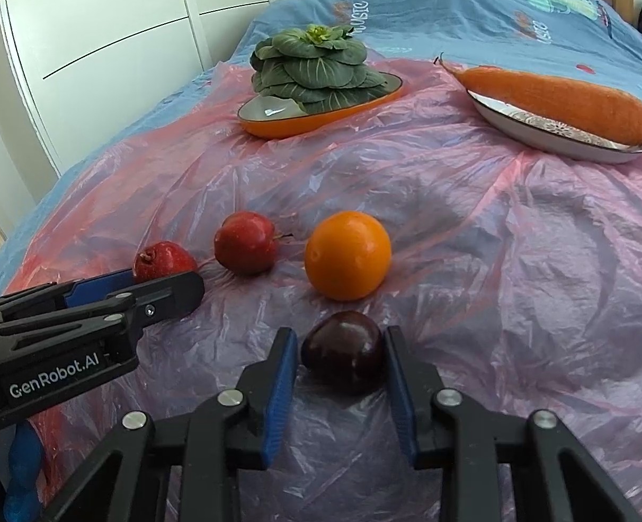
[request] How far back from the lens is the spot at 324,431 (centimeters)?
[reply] 10.0
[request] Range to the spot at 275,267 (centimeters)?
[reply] 16.4
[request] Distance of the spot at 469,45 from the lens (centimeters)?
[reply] 48.0
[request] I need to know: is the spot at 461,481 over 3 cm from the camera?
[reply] Yep
